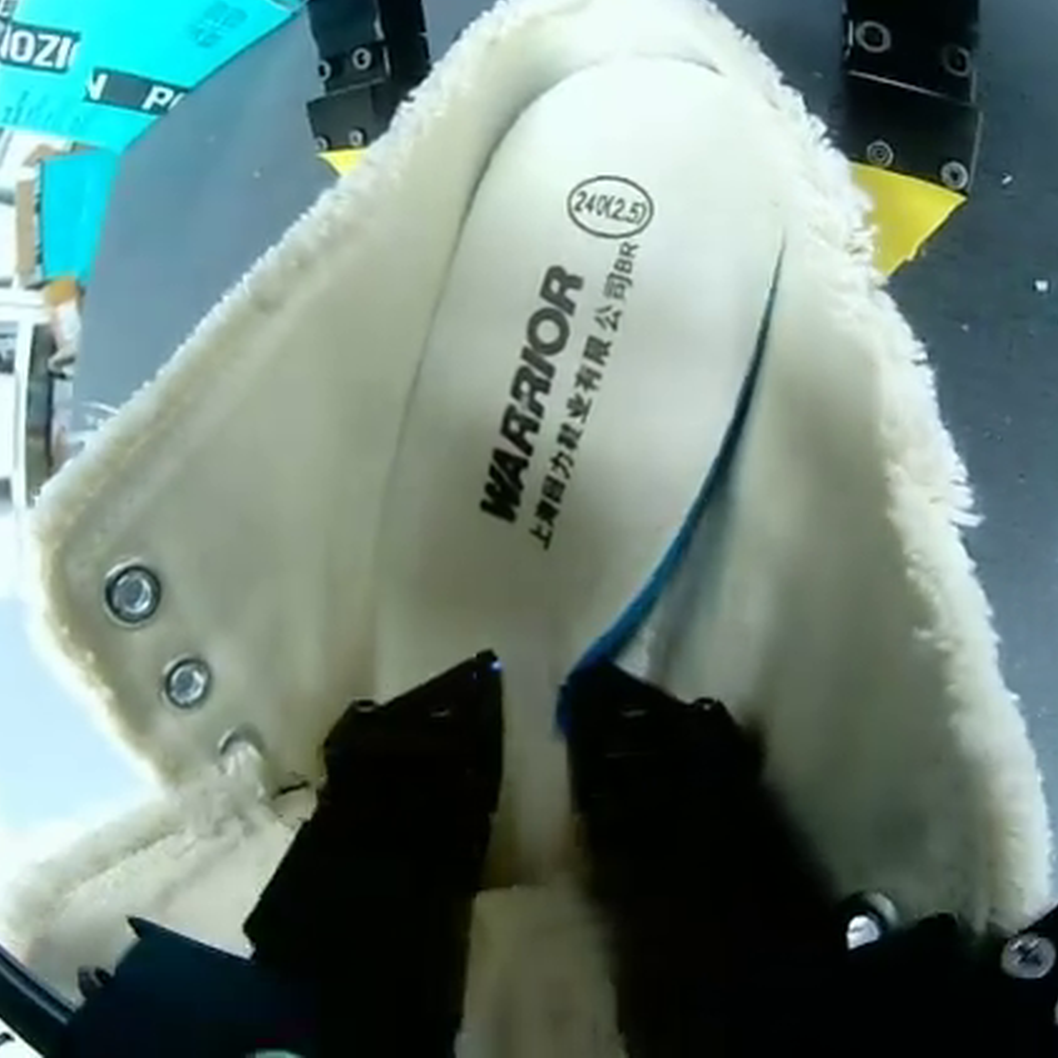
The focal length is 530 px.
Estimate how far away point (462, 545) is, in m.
0.099
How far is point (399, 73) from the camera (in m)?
0.076
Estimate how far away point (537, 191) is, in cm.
8.5
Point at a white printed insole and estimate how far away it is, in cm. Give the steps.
Location: (575, 407)
Edge pixels: (410, 407), (703, 501)
Size in pixels = √((703 - 410)² + (501 - 407)²) = 308 px
True size ≈ 5.5 cm
Distance = focal length · true size / size in pixels = 530 · 5.5 / 308 = 9.5 cm
